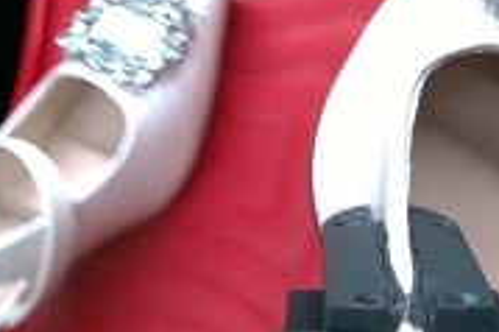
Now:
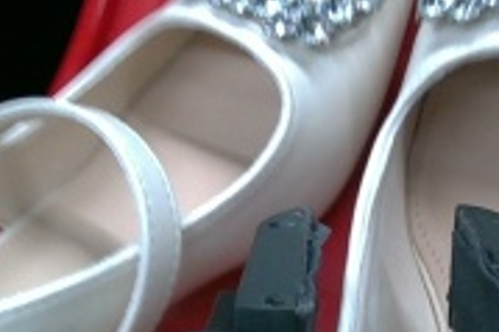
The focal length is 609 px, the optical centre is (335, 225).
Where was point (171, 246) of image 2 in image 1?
[67, 216]
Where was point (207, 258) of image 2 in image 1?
[96, 221]
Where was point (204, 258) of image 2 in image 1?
[94, 221]
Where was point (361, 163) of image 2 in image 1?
[201, 150]
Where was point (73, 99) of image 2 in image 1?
[10, 133]
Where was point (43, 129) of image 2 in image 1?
out of view
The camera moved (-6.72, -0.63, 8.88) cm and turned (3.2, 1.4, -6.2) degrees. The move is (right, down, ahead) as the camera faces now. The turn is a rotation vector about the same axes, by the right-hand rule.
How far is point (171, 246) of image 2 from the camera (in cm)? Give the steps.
In image 1: (67, 216)
Lens distortion: small
Without the rotation = (67, 216) rotated by (-3.2, -1.4, 6.2) degrees = (50, 220)
Parallax in x = 50 − 171 = -121 px
Pixels from centre = 50 − 335 = -285 px
Depth = (focal length × move right − pixels from centre × move ahead) / parallax = (609 × (-6.72) − (-285) × 8.88) / (-121) = (-4092.48 − (-2530.8)) / (-121) = -1561.68 / (-121) = 12.9 cm
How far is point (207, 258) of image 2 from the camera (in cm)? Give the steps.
In image 1: (96, 221)
Lens distortion: small
Without the rotation = (96, 221) rotated by (-3.2, -1.4, 6.2) degrees = (79, 228)
Parallax in x = 79 − 207 = -128 px
Pixels from centre = 79 − 335 = -256 px
Depth = (focal length × move right − pixels from centre × move ahead) / parallax = (609 × (-6.72) − (-256) × 8.88) / (-128) = (-4092.48 − (-2273.28)) / (-128) = -1819.2 / (-128) = 14.2 cm
